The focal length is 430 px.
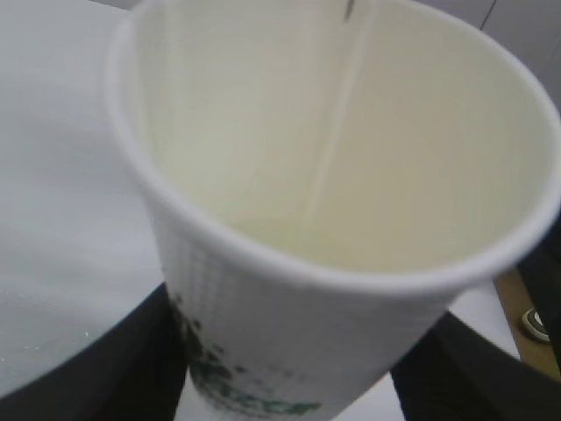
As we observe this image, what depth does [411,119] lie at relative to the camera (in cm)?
10.5

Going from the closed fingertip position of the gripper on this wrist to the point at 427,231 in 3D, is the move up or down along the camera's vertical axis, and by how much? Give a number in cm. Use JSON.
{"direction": "up", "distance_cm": 2.3}

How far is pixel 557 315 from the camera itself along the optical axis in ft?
0.844

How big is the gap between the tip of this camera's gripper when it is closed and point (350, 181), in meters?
0.041

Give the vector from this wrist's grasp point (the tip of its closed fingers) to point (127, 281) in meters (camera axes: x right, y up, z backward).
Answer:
(-0.086, -0.014, -0.115)

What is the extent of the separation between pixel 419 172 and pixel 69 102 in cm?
32.4

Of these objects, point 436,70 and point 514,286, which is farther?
point 514,286

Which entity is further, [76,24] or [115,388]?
[76,24]

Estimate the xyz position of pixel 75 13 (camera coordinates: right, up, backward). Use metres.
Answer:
(-0.225, 0.201, -0.479)

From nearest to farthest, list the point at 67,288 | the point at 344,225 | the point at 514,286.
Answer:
the point at 344,225
the point at 67,288
the point at 514,286

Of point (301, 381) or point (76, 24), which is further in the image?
point (76, 24)

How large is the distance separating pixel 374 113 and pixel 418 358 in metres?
0.060

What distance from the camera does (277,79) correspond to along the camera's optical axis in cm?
11.3

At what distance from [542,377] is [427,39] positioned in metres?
0.069

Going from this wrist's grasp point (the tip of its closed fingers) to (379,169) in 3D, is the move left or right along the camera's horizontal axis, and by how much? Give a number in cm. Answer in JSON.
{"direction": "right", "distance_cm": 2.5}

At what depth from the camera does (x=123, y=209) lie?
0.902 feet

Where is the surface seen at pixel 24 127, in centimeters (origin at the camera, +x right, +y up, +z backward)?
(-18.4, 4.9, -31.3)

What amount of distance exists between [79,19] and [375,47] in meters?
0.463

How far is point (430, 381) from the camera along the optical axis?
8.9 centimetres

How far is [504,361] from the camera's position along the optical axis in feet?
0.256

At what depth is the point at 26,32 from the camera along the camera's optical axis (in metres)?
0.423

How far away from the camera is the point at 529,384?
70 millimetres

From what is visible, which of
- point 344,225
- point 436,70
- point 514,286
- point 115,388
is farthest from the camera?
point 514,286

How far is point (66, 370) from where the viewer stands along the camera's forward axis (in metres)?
0.075

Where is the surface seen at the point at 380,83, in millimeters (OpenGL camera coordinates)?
(25, 28, -108)

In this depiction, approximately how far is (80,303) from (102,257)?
3.1 cm
